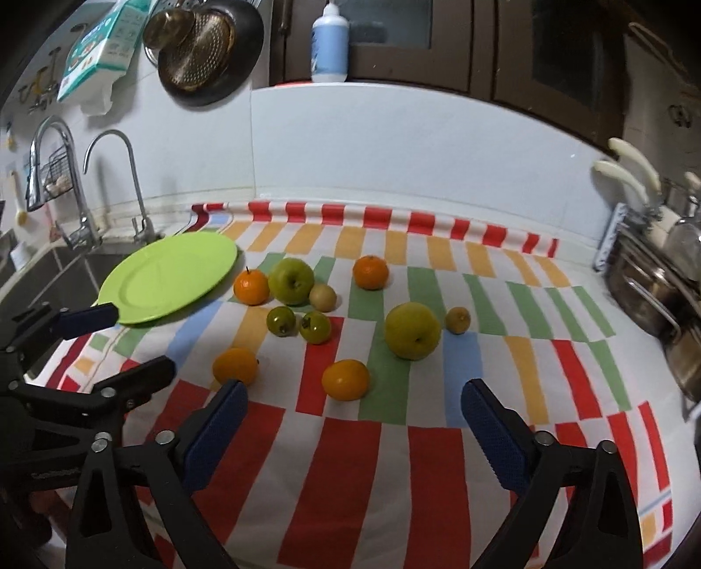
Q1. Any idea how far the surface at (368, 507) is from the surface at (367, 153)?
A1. The distance is about 44.6cm.

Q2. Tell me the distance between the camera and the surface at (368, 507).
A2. It's 13.5cm away.

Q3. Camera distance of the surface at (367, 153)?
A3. 38.6cm.

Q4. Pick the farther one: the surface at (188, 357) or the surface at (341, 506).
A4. The surface at (188, 357) is further away.

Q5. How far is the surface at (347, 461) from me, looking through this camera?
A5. Maybe 16.1cm.

